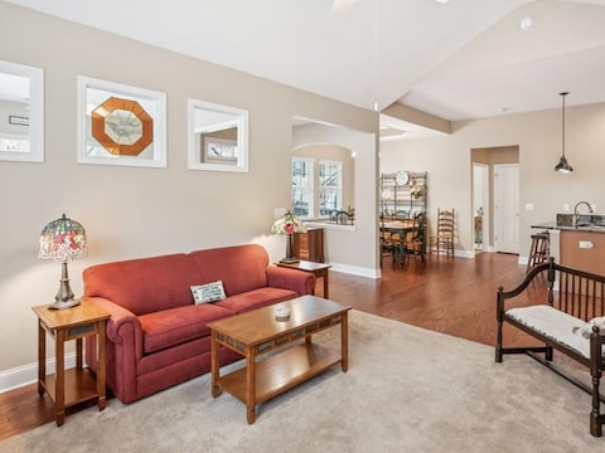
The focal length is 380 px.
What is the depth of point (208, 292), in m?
3.451
